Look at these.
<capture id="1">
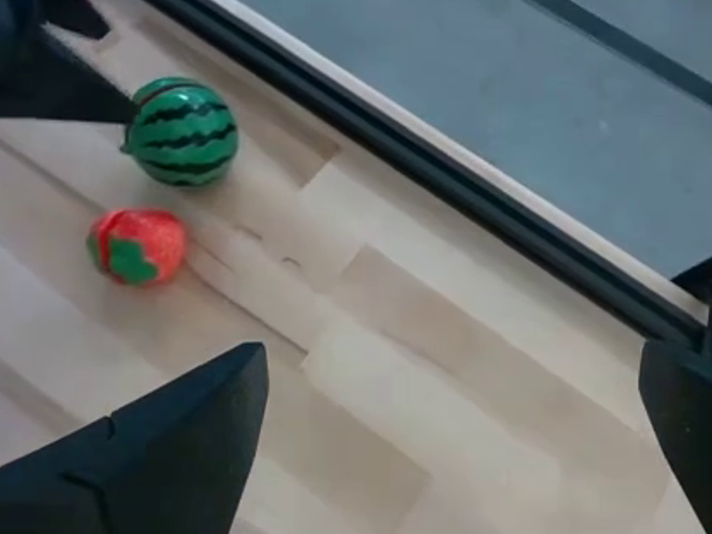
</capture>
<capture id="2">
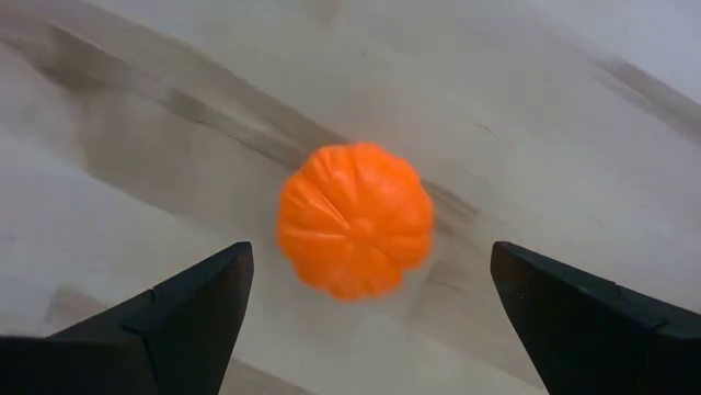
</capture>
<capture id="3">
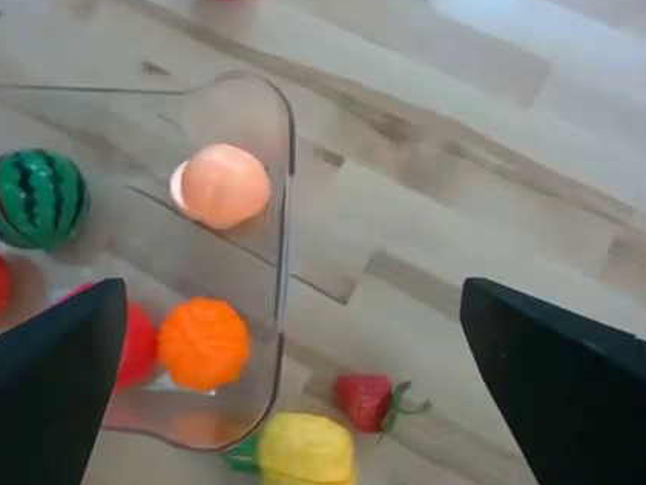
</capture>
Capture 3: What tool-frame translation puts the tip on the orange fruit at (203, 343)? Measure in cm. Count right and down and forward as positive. [-4.3, +10.6, +13.5]
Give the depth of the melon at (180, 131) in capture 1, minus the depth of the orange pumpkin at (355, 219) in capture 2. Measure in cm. 20.2
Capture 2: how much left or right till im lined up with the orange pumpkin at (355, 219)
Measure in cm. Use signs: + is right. -0.9
